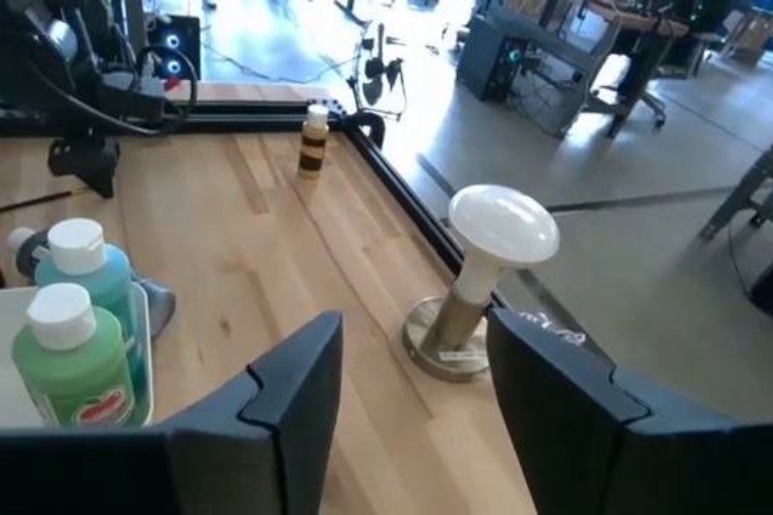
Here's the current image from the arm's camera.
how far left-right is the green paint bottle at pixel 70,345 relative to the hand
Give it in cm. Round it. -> 17 left
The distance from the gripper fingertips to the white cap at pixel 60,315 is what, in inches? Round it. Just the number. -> 8
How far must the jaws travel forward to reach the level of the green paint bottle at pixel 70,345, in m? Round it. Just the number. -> 0.10
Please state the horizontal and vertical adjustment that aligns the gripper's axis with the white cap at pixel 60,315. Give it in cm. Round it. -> 16 left / 5 down
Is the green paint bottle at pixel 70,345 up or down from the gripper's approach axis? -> down
